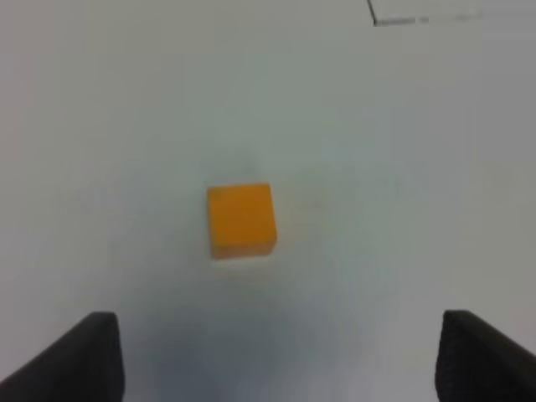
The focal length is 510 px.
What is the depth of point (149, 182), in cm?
35.0
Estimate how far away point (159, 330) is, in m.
0.315
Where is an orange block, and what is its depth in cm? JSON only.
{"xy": [240, 209], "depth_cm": 30.9}
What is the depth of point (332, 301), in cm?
33.4
